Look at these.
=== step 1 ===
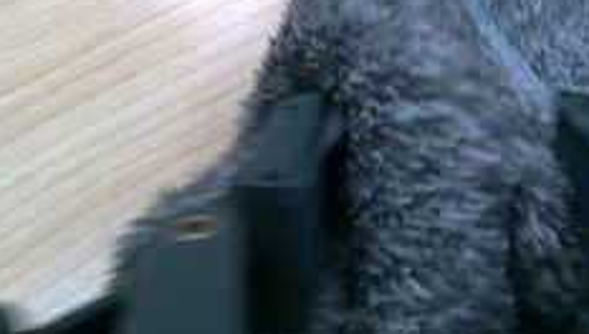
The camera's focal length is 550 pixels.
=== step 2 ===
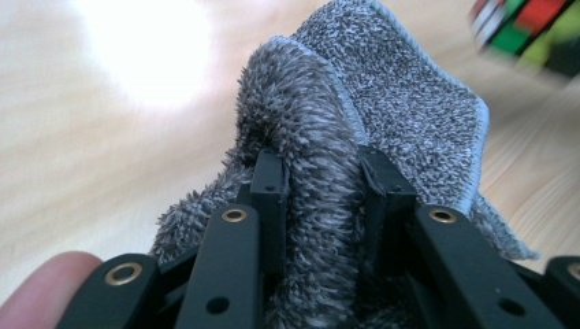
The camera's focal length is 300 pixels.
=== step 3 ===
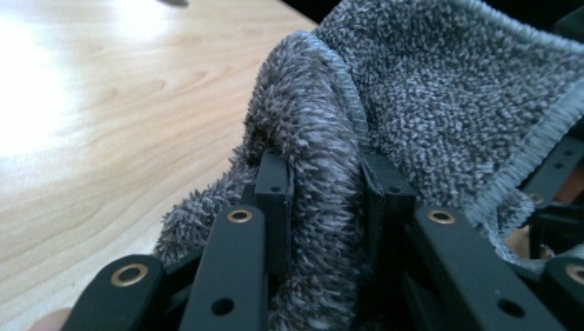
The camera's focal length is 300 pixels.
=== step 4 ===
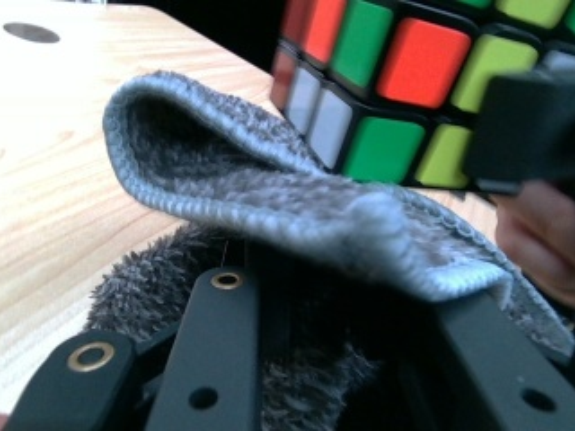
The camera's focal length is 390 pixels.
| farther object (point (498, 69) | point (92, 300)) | point (92, 300) |
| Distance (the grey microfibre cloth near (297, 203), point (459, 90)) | 4.2 cm |
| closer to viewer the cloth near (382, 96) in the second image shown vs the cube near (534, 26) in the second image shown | the cloth |
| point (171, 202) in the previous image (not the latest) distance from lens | 18.5 cm |
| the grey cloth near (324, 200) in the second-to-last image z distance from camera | 8.7 cm |
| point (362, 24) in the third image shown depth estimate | 12.1 cm |
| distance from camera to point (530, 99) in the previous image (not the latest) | 8.9 cm |
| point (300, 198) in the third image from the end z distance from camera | 8.7 cm |
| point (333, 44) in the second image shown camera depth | 11.1 cm |
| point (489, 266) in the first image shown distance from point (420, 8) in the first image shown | 4.8 cm |
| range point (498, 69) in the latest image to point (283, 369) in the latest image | 8.0 cm |
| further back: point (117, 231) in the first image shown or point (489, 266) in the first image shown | point (117, 231) in the first image shown |
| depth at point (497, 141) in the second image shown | 21.0 cm |
